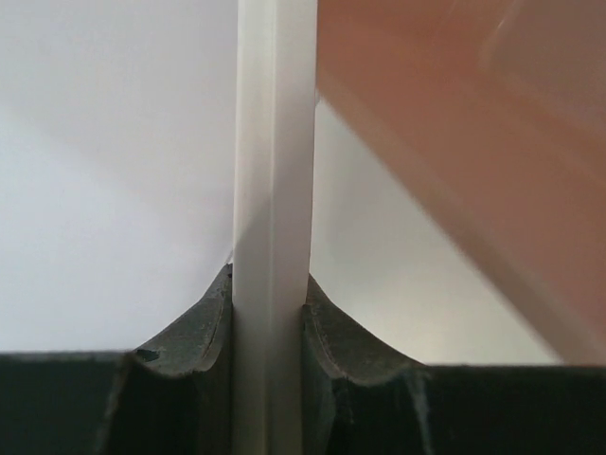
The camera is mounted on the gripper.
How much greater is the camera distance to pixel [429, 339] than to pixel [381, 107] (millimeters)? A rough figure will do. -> 137 millimetres
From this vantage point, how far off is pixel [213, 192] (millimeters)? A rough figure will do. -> 595 millimetres
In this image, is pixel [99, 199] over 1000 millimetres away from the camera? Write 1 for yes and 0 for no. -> 0
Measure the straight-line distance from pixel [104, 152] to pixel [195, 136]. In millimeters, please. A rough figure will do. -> 112 millimetres
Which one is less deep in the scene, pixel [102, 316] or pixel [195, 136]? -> pixel [195, 136]
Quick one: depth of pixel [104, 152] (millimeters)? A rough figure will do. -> 481 millimetres
